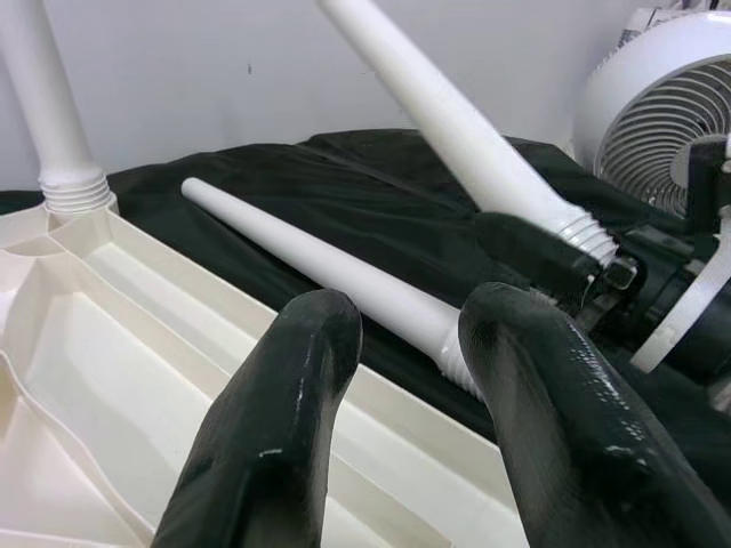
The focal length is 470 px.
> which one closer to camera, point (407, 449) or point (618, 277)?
point (618, 277)
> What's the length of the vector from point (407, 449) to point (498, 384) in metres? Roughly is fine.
0.20
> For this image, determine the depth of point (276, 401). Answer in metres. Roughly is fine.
0.06
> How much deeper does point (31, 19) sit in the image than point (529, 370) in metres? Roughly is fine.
0.28
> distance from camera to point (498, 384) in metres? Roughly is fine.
0.08
